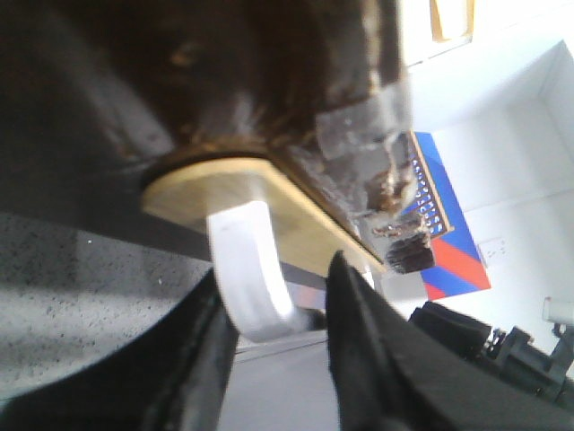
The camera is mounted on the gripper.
How far is the spot at pixel column 374, row 232 to the spot at pixel column 551, row 368? Report lengths in cm. Leave out the unit.
38.3
How far is the spot at pixel column 206, row 226 to the spot at pixel column 110, row 296? Report lengths in cm. Leave out the unit.
21.9
How far is the spot at pixel column 217, row 286 to the spot at pixel column 80, row 362? Report lengths in cm. Leave out the unit.
19.0
The spot at pixel column 110, row 296 nearer to the lens than the spot at pixel column 80, row 362?
nope
Which one is less deep in the scene, the spot at pixel column 217, row 286 or the spot at pixel column 179, row 125?
spot at pixel column 179, row 125
What's the z-distance of the spot at pixel column 374, row 232 from the camera? Report lengths in cm. Leave out the unit.
14.2
For this image, determine the depth of the spot at pixel column 551, row 368. Report lengths in cm. Leave out the unit.
41.7
distance camera the spot at pixel column 206, row 226
Report lengths in cm. Leave out the unit.
9.5
